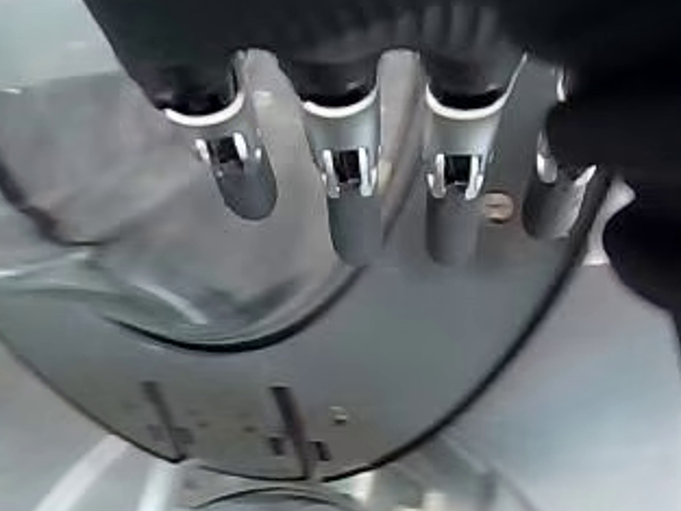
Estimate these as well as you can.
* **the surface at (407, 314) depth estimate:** 24 centimeters
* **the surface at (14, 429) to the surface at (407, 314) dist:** 33 centimeters
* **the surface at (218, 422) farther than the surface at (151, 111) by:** 8 centimeters
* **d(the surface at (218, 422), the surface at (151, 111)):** 14 centimeters
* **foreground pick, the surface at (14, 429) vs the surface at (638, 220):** The surface at (638, 220)
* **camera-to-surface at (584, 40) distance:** 6 centimeters
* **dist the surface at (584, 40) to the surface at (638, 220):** 2 centimeters
